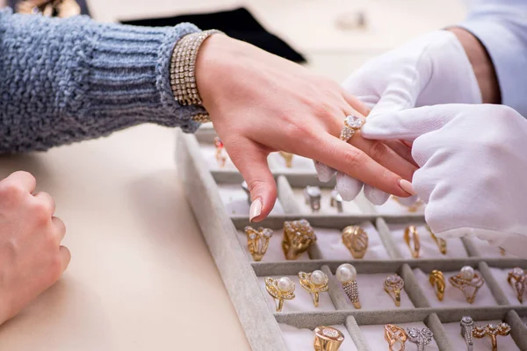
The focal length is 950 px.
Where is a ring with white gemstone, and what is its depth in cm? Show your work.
Pixel: (467, 282)
Edges: (460, 270), (475, 297)
Apparent size = √((475 - 460)² + (297 - 270)²) = 31 px
Real size ≈ 2.1 cm
Distance from the camera = focal length × real size / apparent size = 950 × 2.1 / 31 = 64.4 cm
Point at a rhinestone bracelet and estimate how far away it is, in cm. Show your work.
Pixel: (188, 71)
Edges: (189, 34), (191, 118)
Apparent size = √((191 - 189)² + (118 - 34)²) = 84 px
Real size ≈ 5.8 cm
Distance from the camera = focal length × real size / apparent size = 950 × 5.8 / 84 = 65.6 cm
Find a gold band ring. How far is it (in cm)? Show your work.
Pixel: (297, 238)
Edges: (288, 259), (305, 219)
Apparent size = √((305 - 288)² + (259 - 219)²) = 43 px
Real size ≈ 2.9 cm
Distance from the camera = focal length × real size / apparent size = 950 × 2.9 / 43 = 64.1 cm
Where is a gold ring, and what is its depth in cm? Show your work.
Pixel: (349, 282)
Edges: (342, 263), (357, 309)
Apparent size = √((357 - 342)² + (309 - 263)²) = 48 px
Real size ≈ 3.1 cm
Distance from the camera = focal length × real size / apparent size = 950 × 3.1 / 48 = 61.4 cm
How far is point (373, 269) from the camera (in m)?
0.642
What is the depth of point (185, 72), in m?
0.656
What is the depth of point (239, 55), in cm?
67.0
